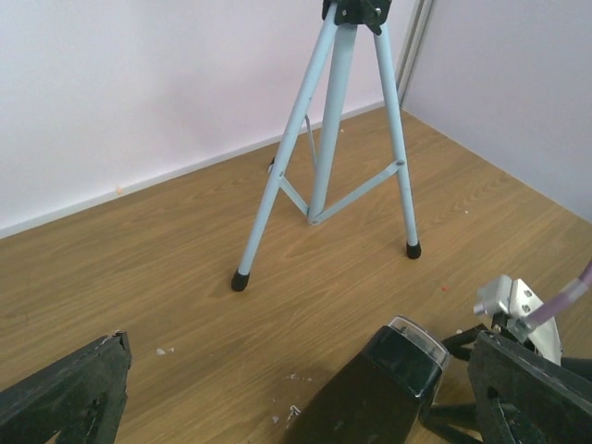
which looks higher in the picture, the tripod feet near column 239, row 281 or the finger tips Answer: In the picture, the tripod feet near column 239, row 281 appears higher than the finger tips.
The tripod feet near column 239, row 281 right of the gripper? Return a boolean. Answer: False
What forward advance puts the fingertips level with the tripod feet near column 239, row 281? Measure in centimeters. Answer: Something like 28.5 centimeters.
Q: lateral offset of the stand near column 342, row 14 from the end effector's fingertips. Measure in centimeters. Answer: Around 3.9 centimeters right.
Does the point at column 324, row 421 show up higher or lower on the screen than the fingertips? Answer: In the photo, the point at column 324, row 421 appears lower than the fingertips.
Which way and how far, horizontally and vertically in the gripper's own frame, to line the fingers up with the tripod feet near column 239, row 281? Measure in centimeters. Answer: Move the gripper 6.6 centimeters left and 17.1 centimeters down.
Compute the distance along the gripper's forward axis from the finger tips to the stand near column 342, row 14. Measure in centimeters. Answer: The stand near column 342, row 14 is 27.2 centimeters ahead.
